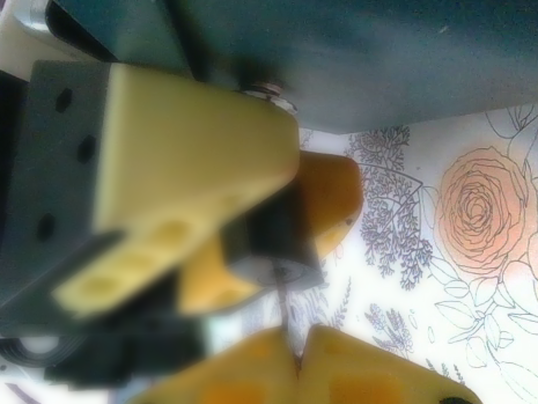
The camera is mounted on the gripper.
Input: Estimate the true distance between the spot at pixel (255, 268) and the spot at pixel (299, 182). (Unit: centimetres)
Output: 2.4 cm
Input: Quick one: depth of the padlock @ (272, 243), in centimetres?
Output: 9.4 cm
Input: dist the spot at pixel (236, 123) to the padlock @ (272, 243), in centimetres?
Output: 2.6 cm
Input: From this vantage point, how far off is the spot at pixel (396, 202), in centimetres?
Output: 17.7 cm
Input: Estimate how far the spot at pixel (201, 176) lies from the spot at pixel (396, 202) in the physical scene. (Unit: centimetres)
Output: 11.2 cm
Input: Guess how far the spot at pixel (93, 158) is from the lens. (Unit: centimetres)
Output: 8.6 cm
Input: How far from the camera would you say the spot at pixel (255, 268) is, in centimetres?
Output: 9.7 cm
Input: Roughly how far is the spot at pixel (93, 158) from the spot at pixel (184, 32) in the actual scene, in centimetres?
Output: 3.2 cm
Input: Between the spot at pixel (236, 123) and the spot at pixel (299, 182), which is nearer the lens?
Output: The spot at pixel (236, 123)
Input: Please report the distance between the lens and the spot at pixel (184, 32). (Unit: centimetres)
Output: 6.8 cm
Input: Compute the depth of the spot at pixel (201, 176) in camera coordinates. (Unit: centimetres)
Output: 8.3 cm
